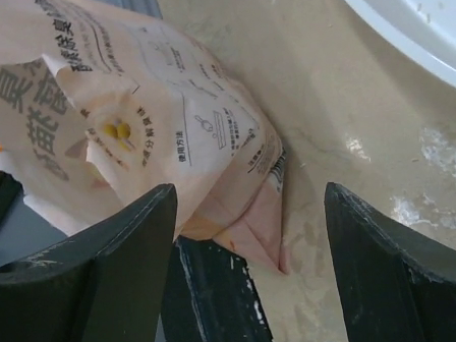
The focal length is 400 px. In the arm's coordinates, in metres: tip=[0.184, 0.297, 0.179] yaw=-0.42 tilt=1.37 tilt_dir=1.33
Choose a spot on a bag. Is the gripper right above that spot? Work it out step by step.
Bag: at (105, 104)
Going straight down, the gripper lands at: (408, 249)
Offset right in the picture ≈ -0.088 m
Offset up in the picture ≈ 0.062 m
Picture right, in the arm's axes = (cos(yaw), sin(yaw)) = (cos(-0.42), sin(-0.42)) = (0.913, -0.408)
Picture up, in the arm's axes = (-sin(yaw), cos(yaw)) = (0.408, 0.913)
Move = offset right × picture right + offset up × picture up = -0.088 × (0.913, -0.408) + 0.062 × (0.408, 0.913) = (-0.055, 0.093) m
New position = tip + move = (0.184, 0.297) + (-0.055, 0.093) = (0.129, 0.390) m
Distance to move = √((-0.055)² + 0.093²) = 0.108 m
Lined up (within 0.02 m)? 0.108 ≥ 0.02, so no
